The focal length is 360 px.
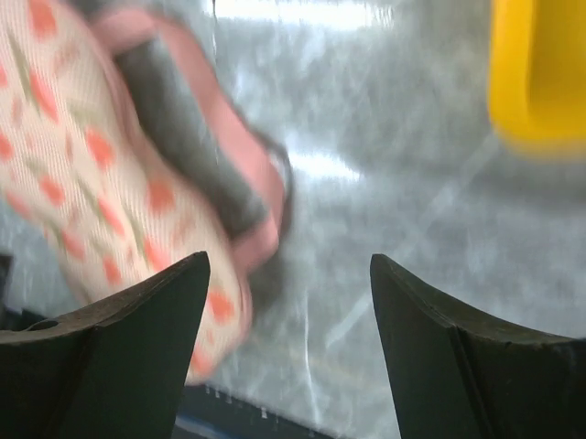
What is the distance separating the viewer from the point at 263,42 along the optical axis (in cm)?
21.0

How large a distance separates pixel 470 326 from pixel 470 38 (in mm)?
155

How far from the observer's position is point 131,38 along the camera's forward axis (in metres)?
0.235

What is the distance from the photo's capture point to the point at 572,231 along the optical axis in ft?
0.625

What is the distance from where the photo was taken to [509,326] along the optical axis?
3.02 inches

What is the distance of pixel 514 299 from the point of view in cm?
21.6

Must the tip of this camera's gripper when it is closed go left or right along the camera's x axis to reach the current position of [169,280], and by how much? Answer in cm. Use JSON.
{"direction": "left", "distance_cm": 3.5}

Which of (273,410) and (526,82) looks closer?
(526,82)

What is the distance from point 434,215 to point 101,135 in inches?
8.15

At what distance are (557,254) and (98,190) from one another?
28.4 cm

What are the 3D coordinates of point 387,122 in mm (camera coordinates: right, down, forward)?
(49, -54, 203)

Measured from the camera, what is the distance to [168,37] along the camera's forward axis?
22.9 centimetres

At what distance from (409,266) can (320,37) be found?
149 millimetres

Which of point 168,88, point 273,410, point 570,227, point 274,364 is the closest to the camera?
point 570,227

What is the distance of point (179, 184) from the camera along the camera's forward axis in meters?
0.228

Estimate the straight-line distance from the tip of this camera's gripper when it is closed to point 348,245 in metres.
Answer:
0.100

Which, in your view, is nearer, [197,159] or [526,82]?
[526,82]

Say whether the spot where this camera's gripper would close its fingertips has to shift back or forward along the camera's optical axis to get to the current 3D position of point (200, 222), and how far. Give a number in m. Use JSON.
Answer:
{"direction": "forward", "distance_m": 0.077}

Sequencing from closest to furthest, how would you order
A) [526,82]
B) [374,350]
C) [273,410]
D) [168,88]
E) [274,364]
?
[526,82]
[168,88]
[374,350]
[274,364]
[273,410]

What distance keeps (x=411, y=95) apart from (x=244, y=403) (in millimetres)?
317

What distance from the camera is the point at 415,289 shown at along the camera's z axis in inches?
4.01

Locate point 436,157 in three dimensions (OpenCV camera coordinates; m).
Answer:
(0.076, -0.034, 0.201)

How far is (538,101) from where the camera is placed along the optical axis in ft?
0.430

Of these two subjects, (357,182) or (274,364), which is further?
(274,364)

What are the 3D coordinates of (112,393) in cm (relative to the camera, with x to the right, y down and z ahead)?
(-4.0, 3.7, 7.5)

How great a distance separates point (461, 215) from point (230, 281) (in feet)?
0.478

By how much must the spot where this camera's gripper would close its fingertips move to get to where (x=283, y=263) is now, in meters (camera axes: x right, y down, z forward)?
(-0.007, 0.016, 0.118)
